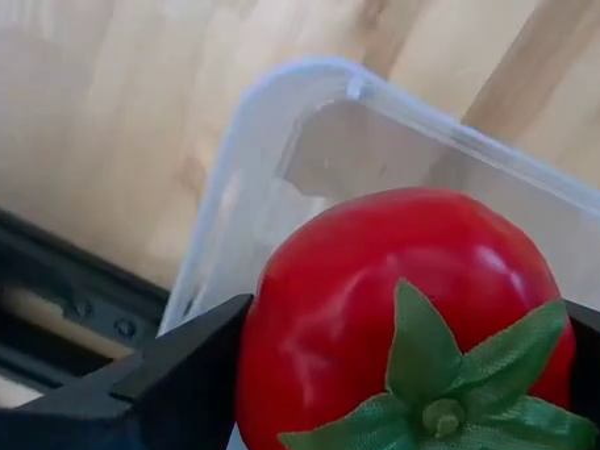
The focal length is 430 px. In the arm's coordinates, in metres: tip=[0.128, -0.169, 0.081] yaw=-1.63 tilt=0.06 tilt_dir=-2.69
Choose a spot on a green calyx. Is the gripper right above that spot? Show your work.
Green calyx: at (454, 421)
Spot straight below the gripper: (387, 315)
Offset right in the image ≈ 0.005 m
Offset up in the image ≈ 0.009 m, ignoring height (the point only appears below the landing spot because of the viewpoint)
Image right, in the arm's axes = (cos(yaw), sin(yaw)) = (cos(-1.63), sin(-1.63)) = (-0.059, -0.998)
Image up, in the arm's axes = (-sin(yaw), cos(yaw)) = (0.998, -0.059)
Move = offset right * image right + offset up * image up = 0.005 * (-0.059, -0.998) + 0.009 * (0.998, -0.059) = (0.009, -0.006) m
New position = tip + move = (0.128, -0.169) + (0.009, -0.006) = (0.137, -0.175) m
Length of the move = sqrt(0.009^2 + (-0.006)^2) = 0.011 m
Lined up (within 0.02 m)? 0.011 < 0.02, so yes
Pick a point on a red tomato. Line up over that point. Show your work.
Red tomato: at (416, 234)
Spot straight below the gripper: (387, 315)
Offset right in the image ≈ 0.001 m
Offset up in the image ≈ 0.031 m
Image right, in the arm's axes = (cos(yaw), sin(yaw)) = (cos(-1.63), sin(-1.63)) = (-0.059, -0.998)
Image up, in the arm's axes = (-sin(yaw), cos(yaw)) = (0.998, -0.059)
Move = offset right * image right + offset up * image up = 0.001 * (-0.059, -0.998) + 0.031 * (0.998, -0.059) = (0.031, -0.003) m
New position = tip + move = (0.128, -0.169) + (0.031, -0.003) = (0.159, -0.172) m
Length of the move = sqrt(0.031^2 + (-0.003)^2) = 0.031 m
Lined up before the move (within 0.02 m)? 0.031 >= 0.02, so no
